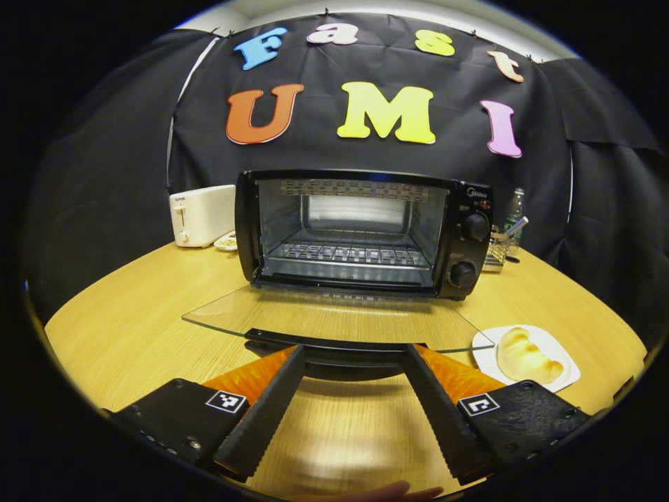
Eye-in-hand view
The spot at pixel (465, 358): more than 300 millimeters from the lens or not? no
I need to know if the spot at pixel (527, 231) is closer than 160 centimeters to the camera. yes
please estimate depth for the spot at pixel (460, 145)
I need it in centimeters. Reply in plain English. The camera sees the spot at pixel (460, 145) at a depth of 62 centimeters.
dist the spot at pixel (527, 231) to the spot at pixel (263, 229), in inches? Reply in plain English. The distance separating the spot at pixel (527, 231) and the spot at pixel (263, 229) is roughly 38 inches.
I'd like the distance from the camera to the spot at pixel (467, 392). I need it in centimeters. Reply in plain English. Looking through the camera, the spot at pixel (467, 392) is about 7 centimeters away.
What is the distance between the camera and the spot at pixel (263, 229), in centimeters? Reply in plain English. The spot at pixel (263, 229) sits 32 centimeters from the camera.
